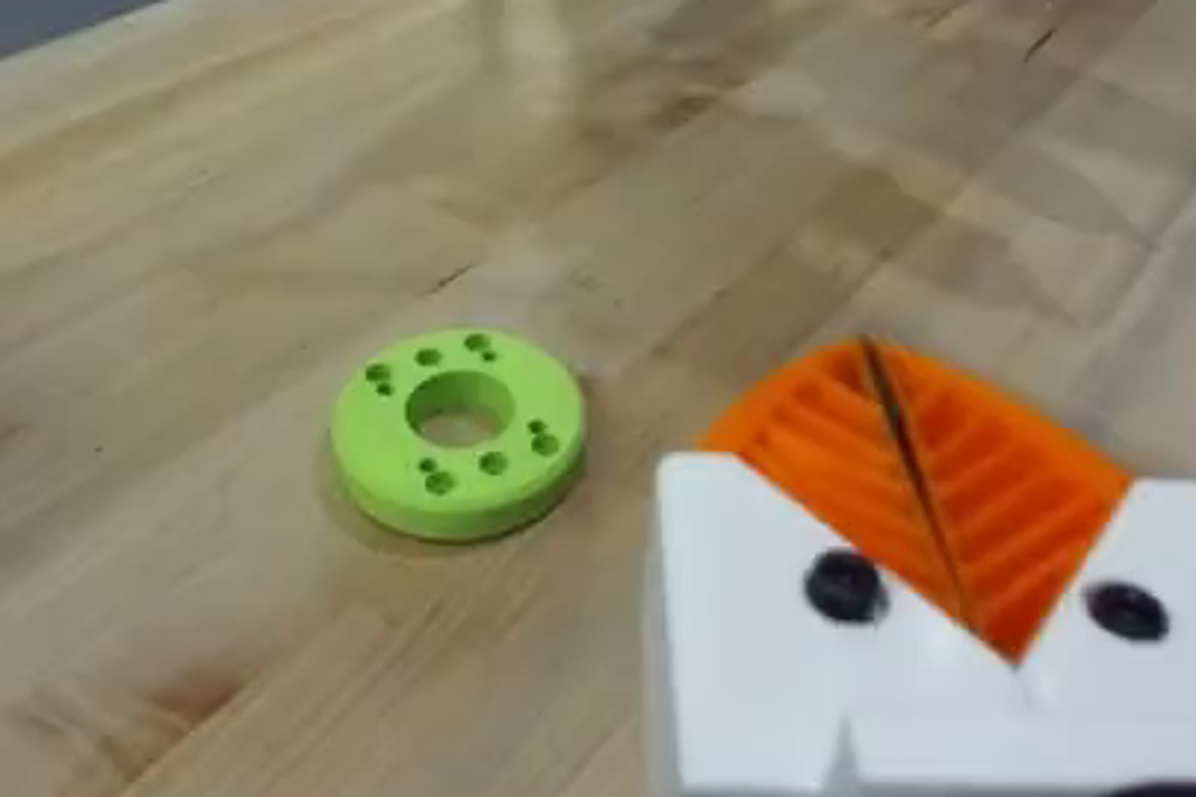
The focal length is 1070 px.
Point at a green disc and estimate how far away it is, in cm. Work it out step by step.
Location: (459, 411)
Edge pixels: (332, 435), (583, 435)
Apparent span = 583 - 332 = 251 px
True span ≈ 8.6 cm
Depth = focal length · true span / apparent span = 1070 · 8.6 / 251 = 36.7 cm
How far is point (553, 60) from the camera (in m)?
0.61
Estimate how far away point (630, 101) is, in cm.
58.1
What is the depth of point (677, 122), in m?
0.57
